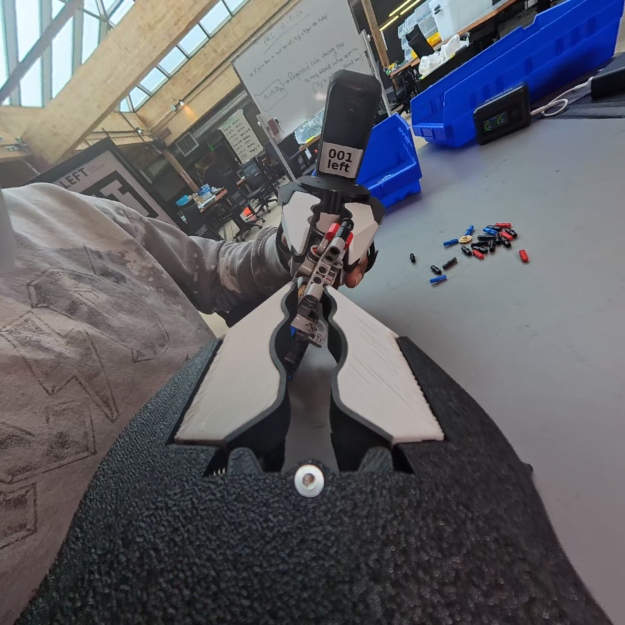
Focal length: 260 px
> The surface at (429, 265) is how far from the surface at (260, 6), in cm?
Best guess: 745.8 centimetres.
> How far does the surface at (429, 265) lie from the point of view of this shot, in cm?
I'd say 30.7 centimetres.
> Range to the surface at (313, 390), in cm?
Maybe 26.1 centimetres.
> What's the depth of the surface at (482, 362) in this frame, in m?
The surface at (482, 362) sits about 0.192 metres away.
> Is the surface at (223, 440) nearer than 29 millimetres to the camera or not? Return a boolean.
False
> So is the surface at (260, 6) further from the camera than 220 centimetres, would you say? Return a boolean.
True
